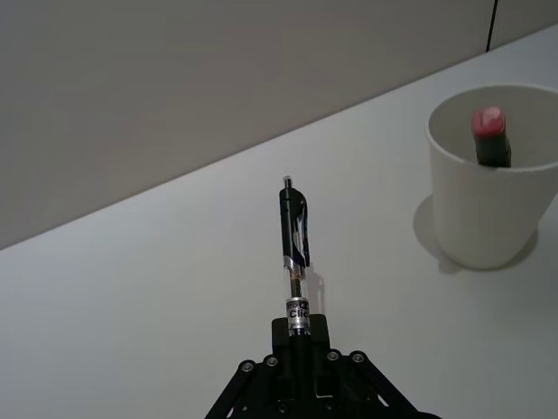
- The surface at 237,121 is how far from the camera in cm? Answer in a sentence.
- The camera sees the surface at 237,121 at a depth of 42.4 centimetres.
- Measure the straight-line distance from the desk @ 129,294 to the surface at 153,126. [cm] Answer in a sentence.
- Taking depth into account, the desk @ 129,294 and the surface at 153,126 are 18.6 centimetres apart.
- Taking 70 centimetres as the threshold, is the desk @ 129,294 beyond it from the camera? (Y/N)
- N
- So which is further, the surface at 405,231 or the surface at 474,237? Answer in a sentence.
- Comparing the surface at 405,231 with the surface at 474,237, the object at greater depth is the surface at 405,231.
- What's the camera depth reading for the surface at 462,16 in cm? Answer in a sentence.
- In this image, the depth of the surface at 462,16 is roughly 42.7 centimetres.
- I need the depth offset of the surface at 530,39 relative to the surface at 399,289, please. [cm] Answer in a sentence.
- The additional distance from the camera to the surface at 530,39, beyond the surface at 399,289, is 18.4 centimetres.
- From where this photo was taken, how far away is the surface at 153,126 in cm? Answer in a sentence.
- The distance from the camera to the surface at 153,126 is 39.5 centimetres.
